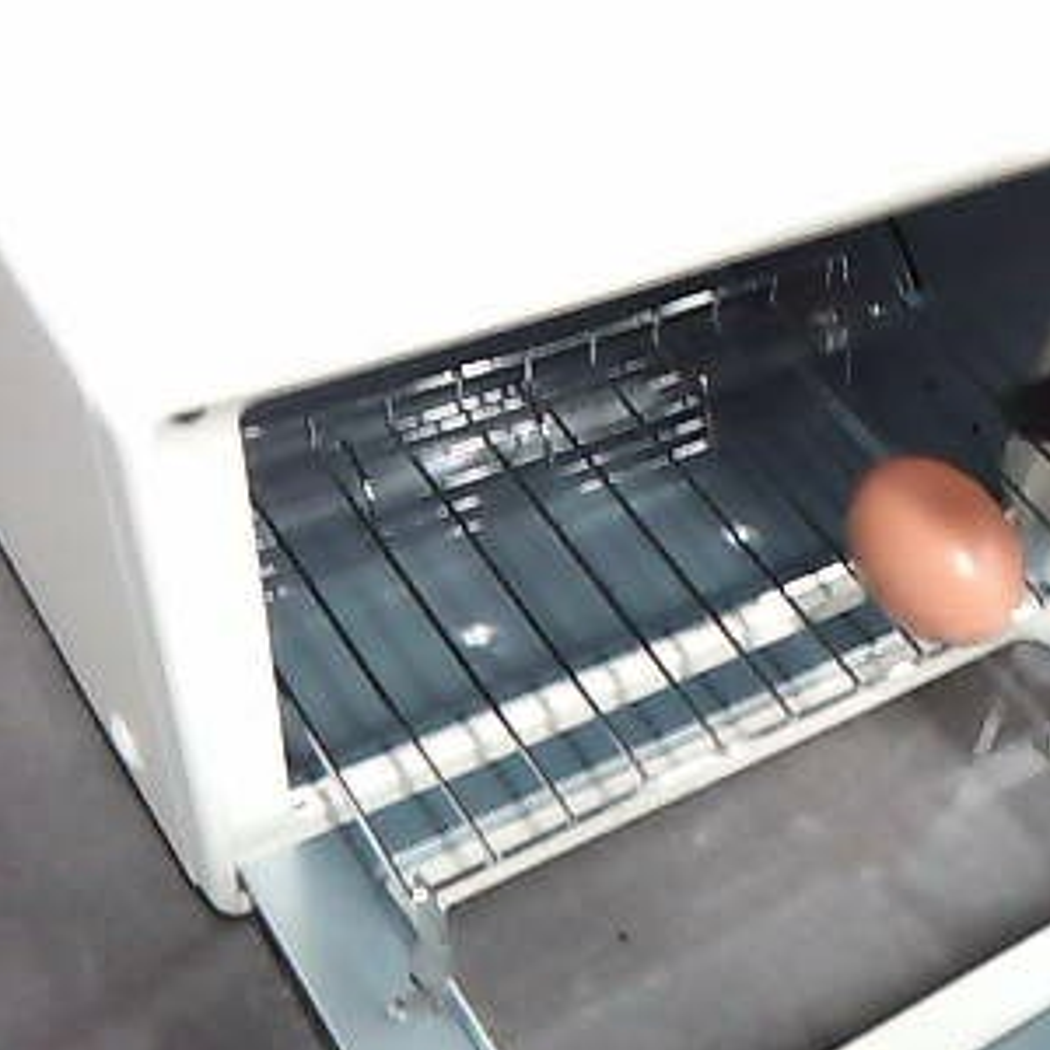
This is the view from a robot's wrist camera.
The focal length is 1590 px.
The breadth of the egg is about six centimetres.
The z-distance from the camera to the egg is forty-six centimetres.
